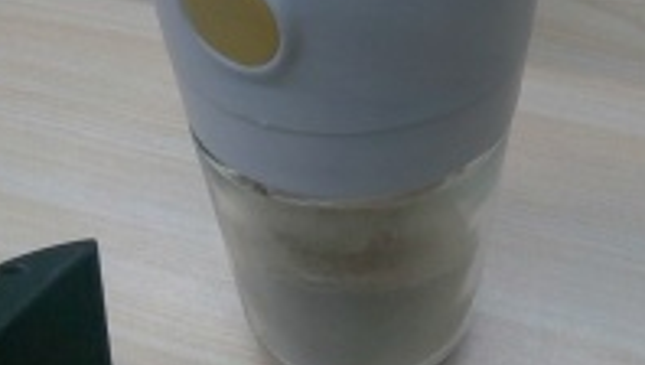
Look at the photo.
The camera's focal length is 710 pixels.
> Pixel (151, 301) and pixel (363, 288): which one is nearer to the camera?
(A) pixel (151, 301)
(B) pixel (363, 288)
(B) pixel (363, 288)
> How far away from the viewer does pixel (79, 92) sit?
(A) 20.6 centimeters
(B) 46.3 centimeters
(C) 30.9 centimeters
(C) 30.9 centimeters
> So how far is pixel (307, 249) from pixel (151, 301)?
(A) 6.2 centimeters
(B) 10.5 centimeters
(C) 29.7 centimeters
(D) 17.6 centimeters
(B) 10.5 centimeters
